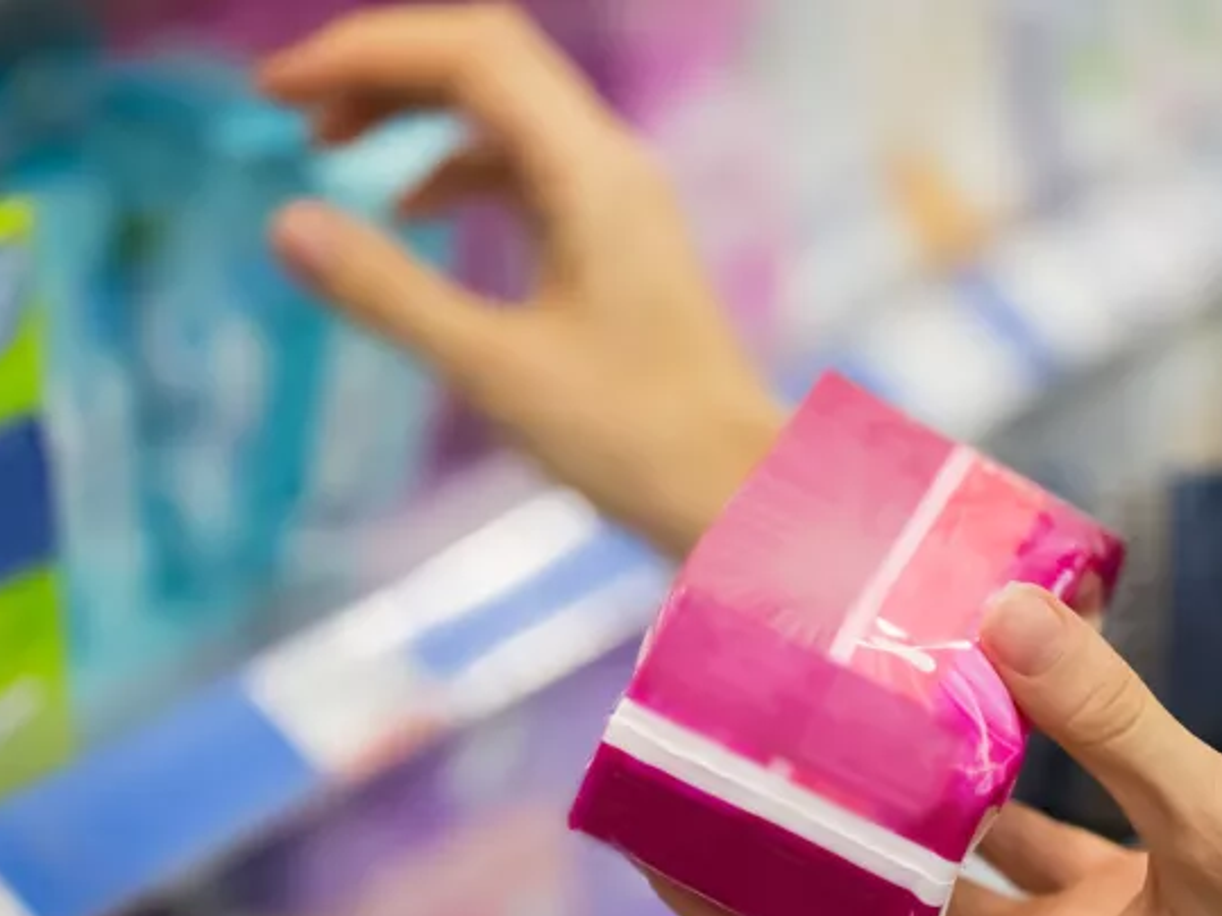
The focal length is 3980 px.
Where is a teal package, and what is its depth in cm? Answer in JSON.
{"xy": [214, 334], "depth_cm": 106.1}
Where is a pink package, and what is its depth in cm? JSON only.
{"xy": [839, 685], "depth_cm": 76.4}
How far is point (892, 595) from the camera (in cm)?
78.0
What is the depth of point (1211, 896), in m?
0.780
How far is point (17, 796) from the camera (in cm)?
93.9
